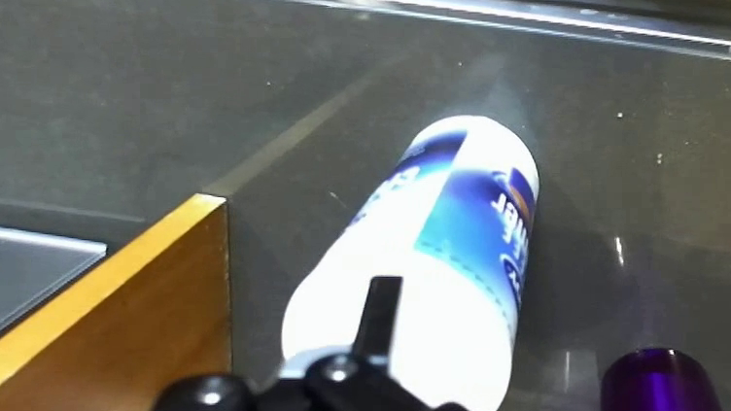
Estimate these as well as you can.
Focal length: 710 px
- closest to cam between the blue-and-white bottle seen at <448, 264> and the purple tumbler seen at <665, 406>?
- the blue-and-white bottle
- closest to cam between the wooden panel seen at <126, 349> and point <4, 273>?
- the wooden panel seen at <126, 349>
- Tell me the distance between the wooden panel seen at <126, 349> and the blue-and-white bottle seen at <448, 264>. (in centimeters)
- 19.9 cm
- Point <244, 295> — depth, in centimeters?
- 46.8 cm
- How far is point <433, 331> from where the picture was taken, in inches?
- 8.5 in
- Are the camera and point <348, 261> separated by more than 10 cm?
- yep
